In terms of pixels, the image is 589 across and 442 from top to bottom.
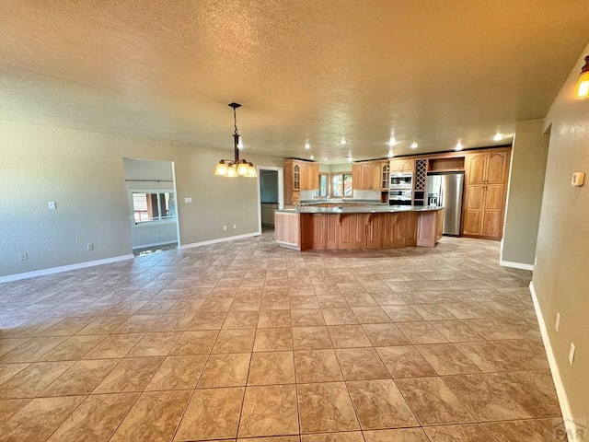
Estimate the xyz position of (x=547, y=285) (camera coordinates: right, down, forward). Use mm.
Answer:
(2344, 602, 2299)

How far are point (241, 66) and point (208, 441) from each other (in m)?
2.54

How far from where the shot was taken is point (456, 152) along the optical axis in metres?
6.63

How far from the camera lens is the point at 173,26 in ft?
5.03

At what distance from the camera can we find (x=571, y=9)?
55.2 inches

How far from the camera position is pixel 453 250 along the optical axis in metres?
5.38

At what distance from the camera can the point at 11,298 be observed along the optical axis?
3170mm

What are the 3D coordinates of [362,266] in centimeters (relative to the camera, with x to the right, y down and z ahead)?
(118, 79, 430)

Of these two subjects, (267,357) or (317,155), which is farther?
(317,155)

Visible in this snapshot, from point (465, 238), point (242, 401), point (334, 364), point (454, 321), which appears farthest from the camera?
point (465, 238)

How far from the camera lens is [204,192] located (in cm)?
609

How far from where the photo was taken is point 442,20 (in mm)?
1501

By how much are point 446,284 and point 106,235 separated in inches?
231

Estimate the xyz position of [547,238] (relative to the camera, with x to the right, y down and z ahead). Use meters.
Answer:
(2.53, 0.17, 2.48)

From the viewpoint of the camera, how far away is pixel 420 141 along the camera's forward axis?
535cm

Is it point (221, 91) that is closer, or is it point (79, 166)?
point (221, 91)

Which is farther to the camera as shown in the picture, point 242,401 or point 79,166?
point 79,166

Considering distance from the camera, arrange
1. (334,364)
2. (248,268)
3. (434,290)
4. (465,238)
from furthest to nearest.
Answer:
(465,238)
(248,268)
(434,290)
(334,364)

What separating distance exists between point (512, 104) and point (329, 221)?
342 cm

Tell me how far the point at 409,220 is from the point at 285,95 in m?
4.35

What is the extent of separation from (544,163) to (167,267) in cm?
630

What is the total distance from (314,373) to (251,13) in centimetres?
236

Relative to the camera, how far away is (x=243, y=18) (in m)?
1.46
